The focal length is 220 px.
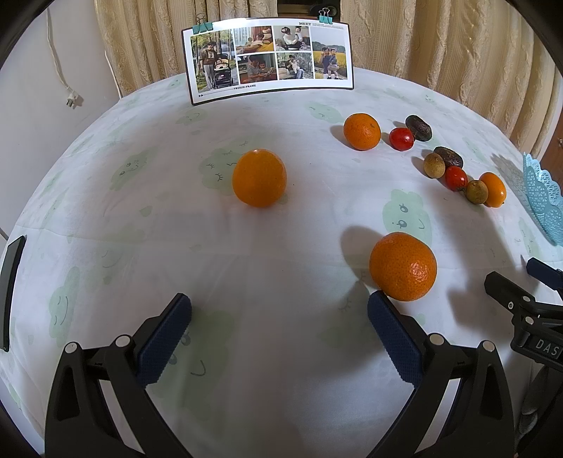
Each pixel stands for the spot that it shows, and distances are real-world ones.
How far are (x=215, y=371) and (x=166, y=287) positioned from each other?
0.059 metres

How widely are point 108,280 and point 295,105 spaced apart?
0.300 metres

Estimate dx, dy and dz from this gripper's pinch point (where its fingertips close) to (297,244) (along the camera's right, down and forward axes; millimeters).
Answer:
(12, -28, 5)

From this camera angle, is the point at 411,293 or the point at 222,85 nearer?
the point at 411,293

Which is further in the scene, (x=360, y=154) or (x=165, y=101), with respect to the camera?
(x=165, y=101)

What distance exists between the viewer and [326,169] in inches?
7.02

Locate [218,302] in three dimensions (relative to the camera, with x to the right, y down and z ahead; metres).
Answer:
(-0.034, 0.039, 0.114)

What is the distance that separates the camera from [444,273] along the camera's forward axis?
11.9 cm

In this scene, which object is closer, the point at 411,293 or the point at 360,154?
the point at 411,293

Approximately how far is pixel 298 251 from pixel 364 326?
6.0cm

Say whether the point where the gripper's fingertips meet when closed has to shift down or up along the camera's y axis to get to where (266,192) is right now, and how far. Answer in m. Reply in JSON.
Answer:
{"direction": "up", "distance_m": 0.061}

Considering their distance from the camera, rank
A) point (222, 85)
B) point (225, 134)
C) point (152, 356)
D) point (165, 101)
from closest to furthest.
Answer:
point (152, 356)
point (225, 134)
point (222, 85)
point (165, 101)

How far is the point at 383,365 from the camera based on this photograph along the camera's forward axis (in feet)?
0.296

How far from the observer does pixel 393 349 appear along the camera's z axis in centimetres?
7.4

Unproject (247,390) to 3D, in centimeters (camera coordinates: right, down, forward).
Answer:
(-1.6, 7.8, 8.6)

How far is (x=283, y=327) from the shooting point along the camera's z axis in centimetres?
10.6

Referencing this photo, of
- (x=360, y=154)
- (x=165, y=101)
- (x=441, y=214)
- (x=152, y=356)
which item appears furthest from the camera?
(x=165, y=101)

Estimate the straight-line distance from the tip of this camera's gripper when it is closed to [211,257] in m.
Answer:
0.047

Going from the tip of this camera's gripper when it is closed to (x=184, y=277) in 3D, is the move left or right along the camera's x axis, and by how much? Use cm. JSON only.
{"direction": "left", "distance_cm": 5.8}

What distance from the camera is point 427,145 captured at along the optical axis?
22.0cm

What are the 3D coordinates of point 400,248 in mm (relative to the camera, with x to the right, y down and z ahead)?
(61, 8, 96)

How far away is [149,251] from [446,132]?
435 mm

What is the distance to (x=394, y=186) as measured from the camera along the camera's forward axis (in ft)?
0.550

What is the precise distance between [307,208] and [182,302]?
102 mm

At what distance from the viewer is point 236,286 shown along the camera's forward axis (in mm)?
120

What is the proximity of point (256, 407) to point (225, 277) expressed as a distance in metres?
0.076

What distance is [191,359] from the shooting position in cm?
9.4
